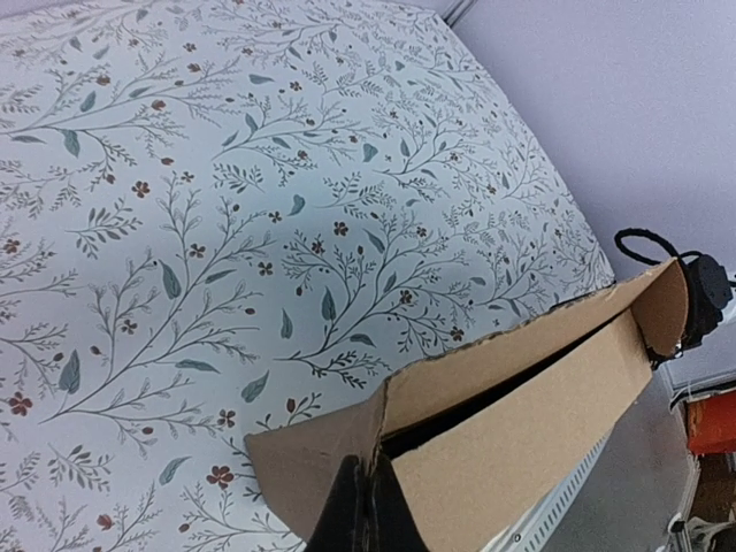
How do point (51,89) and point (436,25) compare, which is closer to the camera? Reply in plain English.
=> Point (51,89).
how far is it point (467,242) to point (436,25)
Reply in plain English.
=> Just about 544 millimeters.
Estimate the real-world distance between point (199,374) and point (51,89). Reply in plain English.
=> They're about 331 millimeters apart.
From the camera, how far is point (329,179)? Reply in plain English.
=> Roughly 411 millimeters.
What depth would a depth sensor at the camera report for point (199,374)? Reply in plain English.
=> Roughly 277 millimeters.
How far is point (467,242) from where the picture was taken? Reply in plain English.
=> 483 millimeters or so.
